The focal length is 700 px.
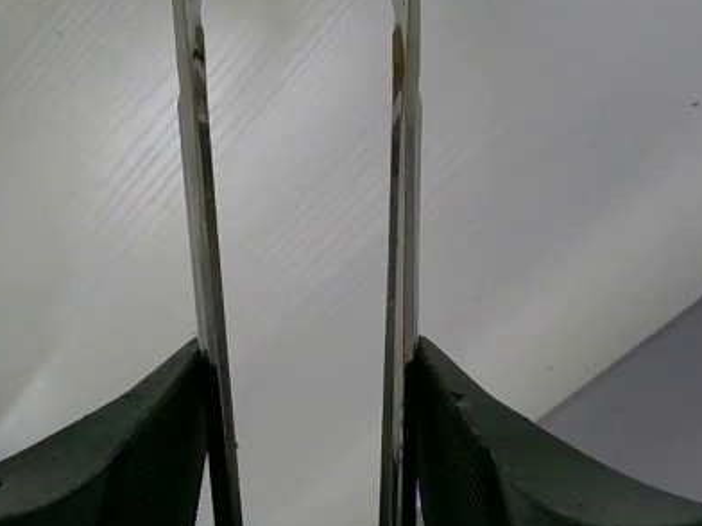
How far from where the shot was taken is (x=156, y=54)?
0.845 feet

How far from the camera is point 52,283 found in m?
0.303

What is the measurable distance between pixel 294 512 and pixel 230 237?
0.190 meters

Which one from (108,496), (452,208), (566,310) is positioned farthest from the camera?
(566,310)

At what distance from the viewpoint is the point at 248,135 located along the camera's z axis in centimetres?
28.1

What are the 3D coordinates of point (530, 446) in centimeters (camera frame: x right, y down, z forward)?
(2.3, 2.4, 9.2)

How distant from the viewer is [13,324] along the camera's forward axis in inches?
12.24

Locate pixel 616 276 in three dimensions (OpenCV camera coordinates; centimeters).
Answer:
(13.1, 0.6, 35.2)

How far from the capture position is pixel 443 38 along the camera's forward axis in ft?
0.893

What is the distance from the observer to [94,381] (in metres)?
0.336

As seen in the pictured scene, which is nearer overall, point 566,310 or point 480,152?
point 480,152

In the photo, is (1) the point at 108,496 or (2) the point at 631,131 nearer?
(1) the point at 108,496

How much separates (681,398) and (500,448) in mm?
344

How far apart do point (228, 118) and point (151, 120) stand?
30 millimetres

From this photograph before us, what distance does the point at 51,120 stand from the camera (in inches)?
10.41

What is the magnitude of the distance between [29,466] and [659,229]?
321mm

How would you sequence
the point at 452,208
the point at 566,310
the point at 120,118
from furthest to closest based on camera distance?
the point at 566,310, the point at 452,208, the point at 120,118

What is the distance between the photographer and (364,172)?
0.298 m

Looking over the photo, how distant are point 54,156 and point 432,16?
0.157m

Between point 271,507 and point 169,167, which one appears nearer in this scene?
point 169,167

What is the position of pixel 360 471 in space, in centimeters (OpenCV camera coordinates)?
(0.5, 11.8, 39.9)

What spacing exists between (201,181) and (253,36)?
63 mm

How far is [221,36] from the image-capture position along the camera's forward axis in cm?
25.8
